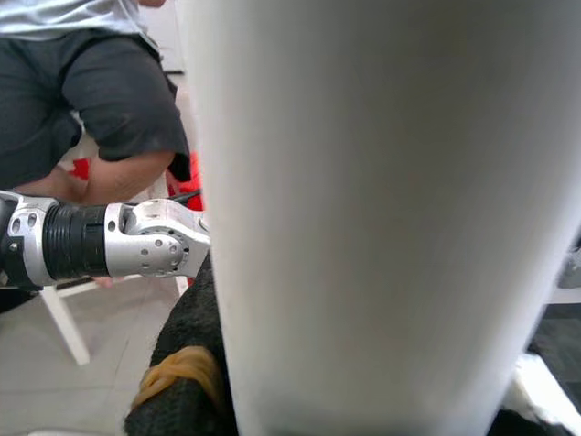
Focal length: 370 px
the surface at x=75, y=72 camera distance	75.0 centimeters.
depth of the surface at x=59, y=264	25.4 centimeters.
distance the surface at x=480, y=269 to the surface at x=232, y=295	3.8 centimeters.
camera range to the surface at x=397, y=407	6.3 centimeters.
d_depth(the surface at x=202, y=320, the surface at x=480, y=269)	2.3 centimeters.
